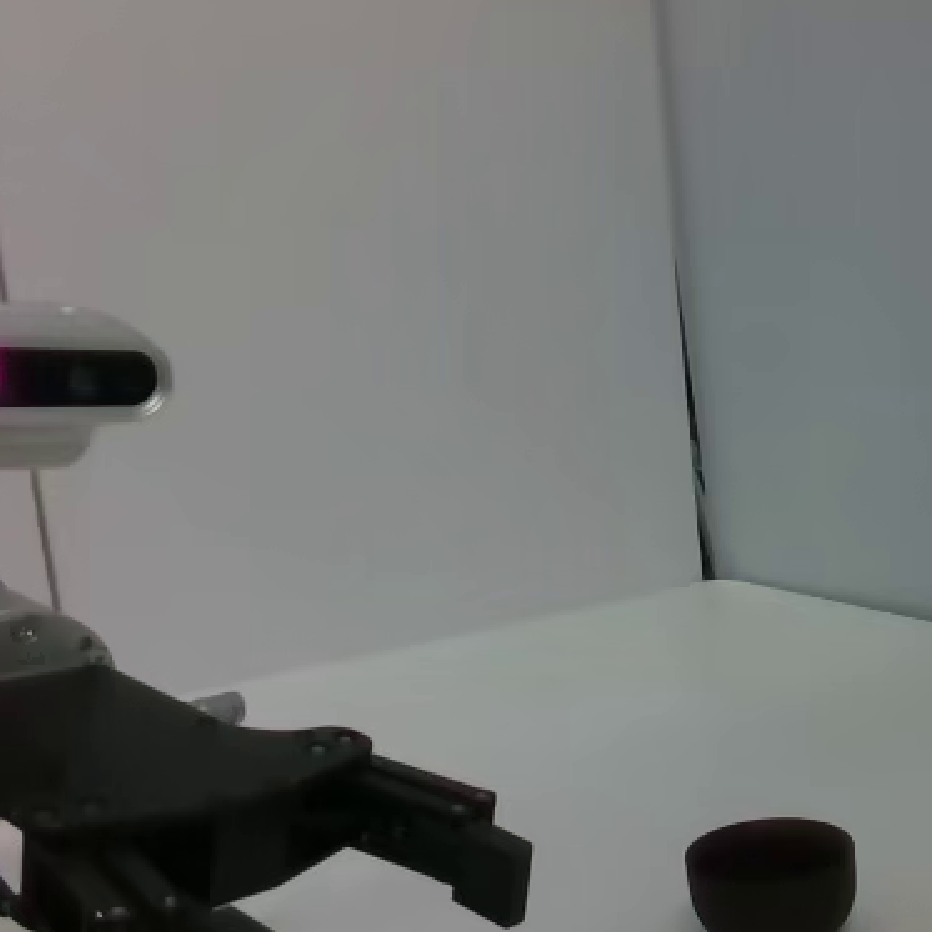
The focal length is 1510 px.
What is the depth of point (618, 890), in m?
0.516
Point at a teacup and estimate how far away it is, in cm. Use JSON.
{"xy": [770, 880], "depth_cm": 43.0}
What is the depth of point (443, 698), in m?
0.786
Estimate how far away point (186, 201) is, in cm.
80.6
